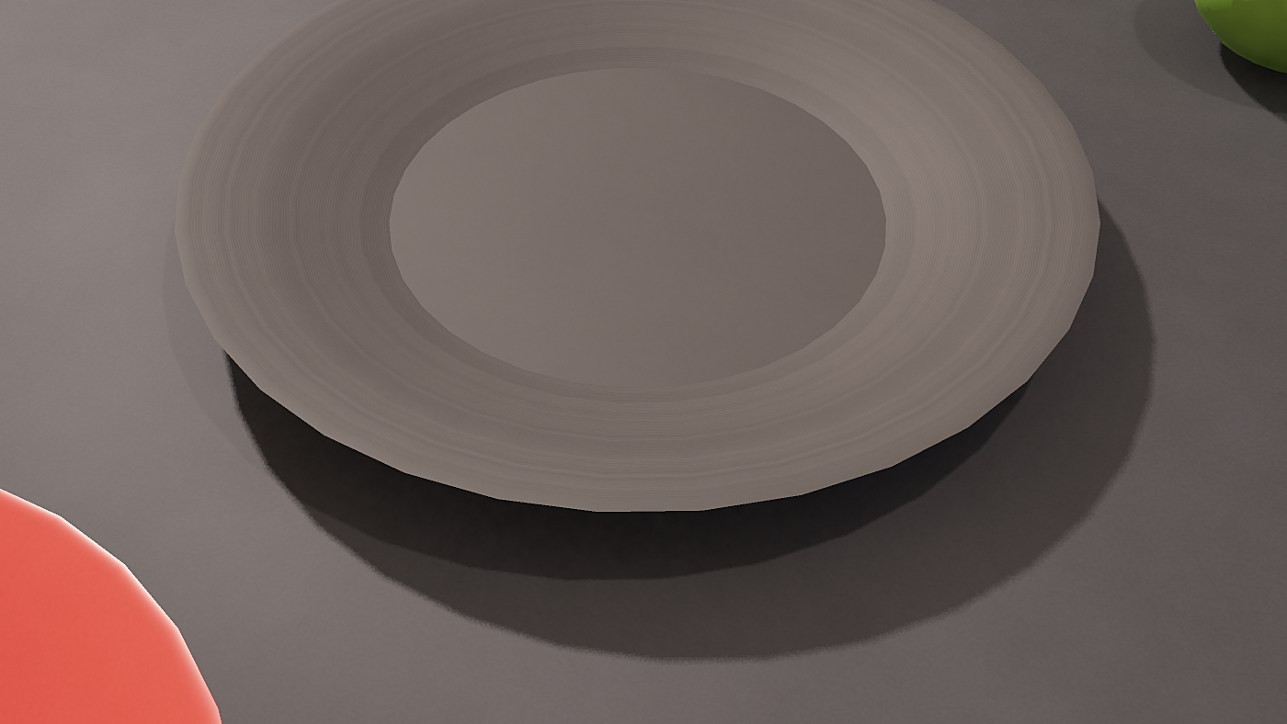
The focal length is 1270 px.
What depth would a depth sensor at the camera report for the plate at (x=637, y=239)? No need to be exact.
29 cm
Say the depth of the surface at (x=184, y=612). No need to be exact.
23 cm
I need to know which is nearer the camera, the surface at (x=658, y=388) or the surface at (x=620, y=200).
the surface at (x=658, y=388)
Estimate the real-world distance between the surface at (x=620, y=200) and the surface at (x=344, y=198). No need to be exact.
6 cm
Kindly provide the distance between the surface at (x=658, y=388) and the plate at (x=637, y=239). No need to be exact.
5 cm
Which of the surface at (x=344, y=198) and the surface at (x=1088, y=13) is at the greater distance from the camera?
the surface at (x=1088, y=13)
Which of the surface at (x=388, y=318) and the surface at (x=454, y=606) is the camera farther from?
the surface at (x=388, y=318)
